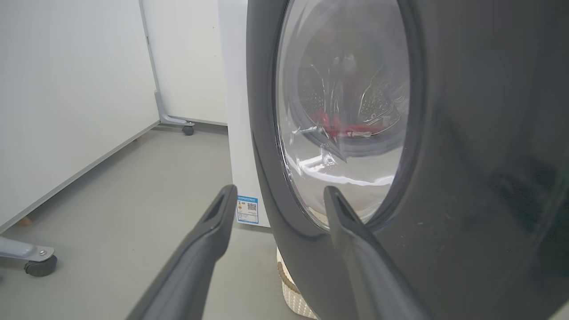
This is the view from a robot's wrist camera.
State how much farther from the camera point column 81, row 139 is than the blue sticker at column 246, row 210. Reply in plain English.
Along the optical axis, point column 81, row 139 is offset behind the blue sticker at column 246, row 210 by 0.111 m.
Now find how far point column 156, row 76 is from the blue sticker at column 246, row 210. Reply in plain English.
The vector from the blue sticker at column 246, row 210 to point column 156, row 76 has a length of 0.860 m.
What distance is point column 68, row 144 from the camera at? Reply in plain English.
From the viewpoint of this photo, point column 68, row 144 is 0.679 m away.
Give me the depth of point column 156, row 76. Reply in plain English.
From the lens, point column 156, row 76 is about 1.034 m away.
Tell me the distance from the camera to point column 129, row 43. Reply in plain English.
The distance between the lens and point column 129, row 43 is 0.855 m.
Check whether the distance from the camera to point column 167, row 126 is below 0.5 m. Reply YES or NO.
NO
How far is point column 117, row 90 from point column 68, row 144? Reply in plain English.
Point column 68, row 144 lies at a distance from point column 117, row 90 of about 0.278 m.
